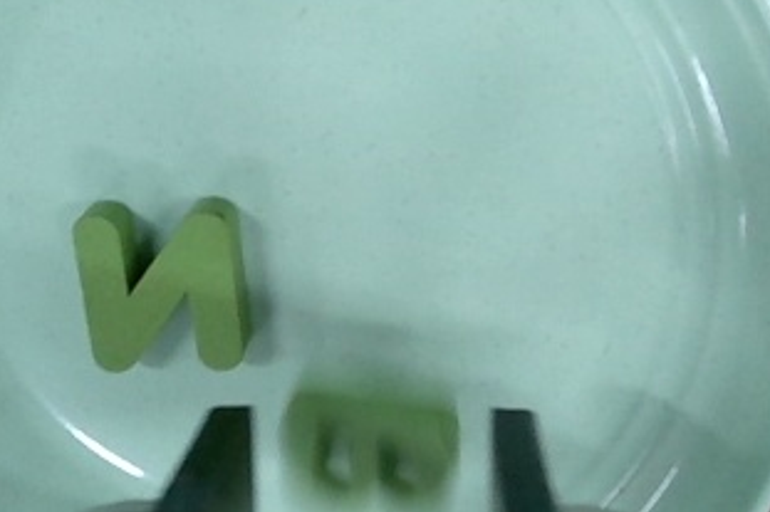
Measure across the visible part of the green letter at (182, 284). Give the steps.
Physical size ≈ 3.0 cm
Opposite edges: (83, 287), (244, 283)
Apparent size = √((244 − 83)² + (287 − 283)²) = 161 px
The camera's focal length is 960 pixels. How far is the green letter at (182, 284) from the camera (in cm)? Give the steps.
Distance from the camera = focal length × physical size ÷ apparent size = 960 × 3.0 ÷ 161 = 17.9 cm
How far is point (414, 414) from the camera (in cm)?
18.4
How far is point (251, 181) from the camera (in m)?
0.177
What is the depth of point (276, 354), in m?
0.186
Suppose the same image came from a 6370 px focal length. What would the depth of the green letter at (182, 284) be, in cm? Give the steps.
Distance from the camera = focal length × physical size ÷ apparent size = 6370 × 3.0 ÷ 161 = 118.7 cm
